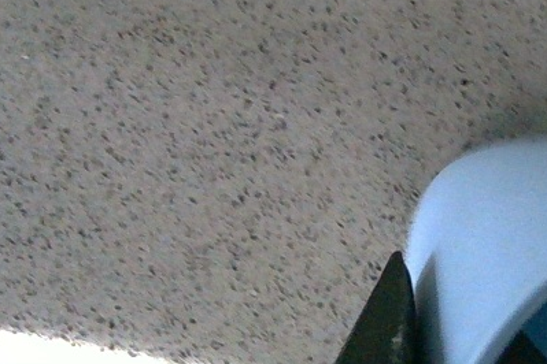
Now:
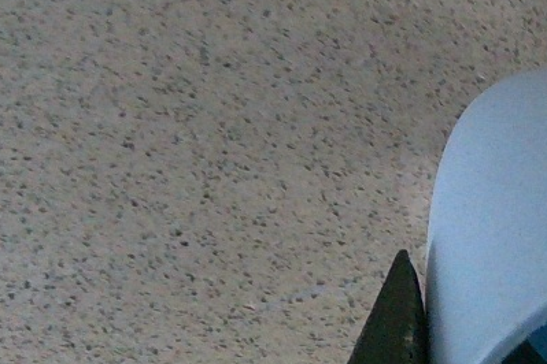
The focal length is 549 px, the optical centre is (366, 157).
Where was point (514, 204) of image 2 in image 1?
moved
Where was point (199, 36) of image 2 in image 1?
out of view
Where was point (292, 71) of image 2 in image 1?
out of view
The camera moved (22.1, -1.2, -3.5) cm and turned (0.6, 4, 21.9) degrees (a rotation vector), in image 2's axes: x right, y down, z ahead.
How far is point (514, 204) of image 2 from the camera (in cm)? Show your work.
In image 1: it moved, so can't triangulate
Depth by eye ≈ 8.4 cm
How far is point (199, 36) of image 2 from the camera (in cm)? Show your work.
In image 1: out of view, so can't triangulate
Depth by eye ≈ 22.0 cm
